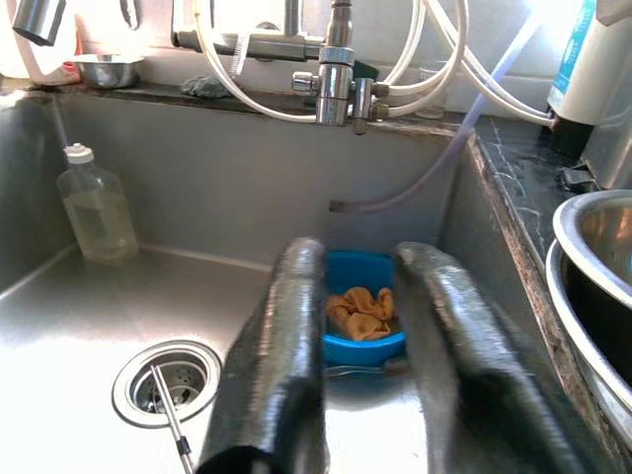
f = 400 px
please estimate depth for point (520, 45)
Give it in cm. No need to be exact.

38

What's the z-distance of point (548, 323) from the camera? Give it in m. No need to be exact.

0.15

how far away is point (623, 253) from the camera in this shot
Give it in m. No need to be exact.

0.15

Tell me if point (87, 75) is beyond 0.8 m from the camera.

No

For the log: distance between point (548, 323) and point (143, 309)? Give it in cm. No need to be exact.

46

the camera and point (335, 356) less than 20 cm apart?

No

